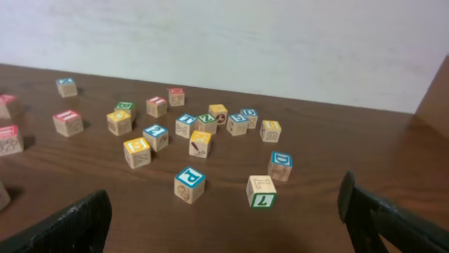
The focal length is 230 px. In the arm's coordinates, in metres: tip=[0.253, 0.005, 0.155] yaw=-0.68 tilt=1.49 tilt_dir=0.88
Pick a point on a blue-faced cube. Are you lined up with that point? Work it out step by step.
Blue-faced cube: at (191, 178)
Where the gripper would land if lowered straight down: below the image
Error right in the image ≈ -0.028 m
Error up in the image ≈ 0.156 m
Image right, in the arm's axes = (cos(yaw), sin(yaw)) = (cos(-0.68), sin(-0.68)) = (0.778, -0.629)
Image up, in the arm's axes = (-sin(yaw), cos(yaw)) = (0.629, 0.778)
Move = error right × image right + error up × image up = -0.028 × (0.778, -0.629) + 0.156 × (0.629, 0.778) = (0.076, 0.139) m
Goal = tip + move = (0.253, 0.005) + (0.076, 0.139) = (0.329, 0.144) m
Distance to move = √(0.076² + 0.139²) = 0.158 m
Lined up (within 0.02 m)? 0.158 ≥ 0.02, so no
